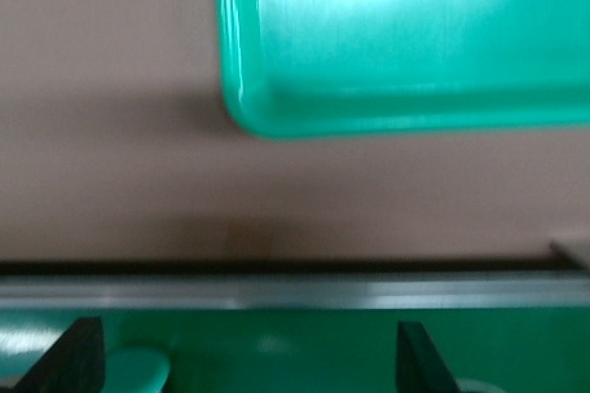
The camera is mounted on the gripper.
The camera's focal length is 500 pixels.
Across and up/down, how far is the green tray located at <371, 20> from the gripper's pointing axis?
right 6.0 centimeters, up 12.0 centimeters
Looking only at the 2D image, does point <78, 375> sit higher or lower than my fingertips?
lower
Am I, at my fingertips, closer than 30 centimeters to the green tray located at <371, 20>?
yes
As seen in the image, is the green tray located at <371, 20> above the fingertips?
yes
